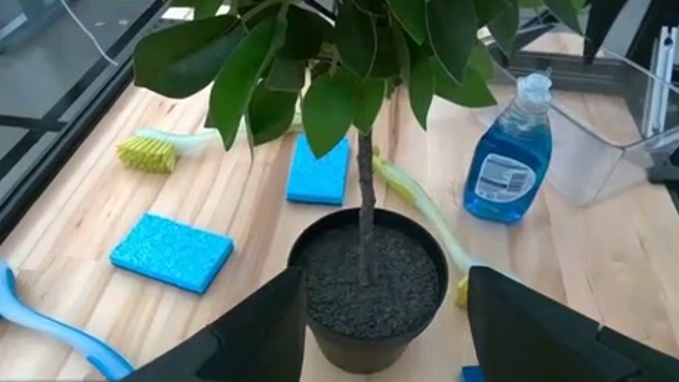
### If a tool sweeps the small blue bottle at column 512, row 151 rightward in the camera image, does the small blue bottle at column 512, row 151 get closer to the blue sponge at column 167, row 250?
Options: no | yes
no

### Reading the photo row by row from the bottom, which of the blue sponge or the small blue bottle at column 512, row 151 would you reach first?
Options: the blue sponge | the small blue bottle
the blue sponge

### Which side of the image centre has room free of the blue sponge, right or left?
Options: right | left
right

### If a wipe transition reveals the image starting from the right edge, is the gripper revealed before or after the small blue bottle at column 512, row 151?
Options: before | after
after

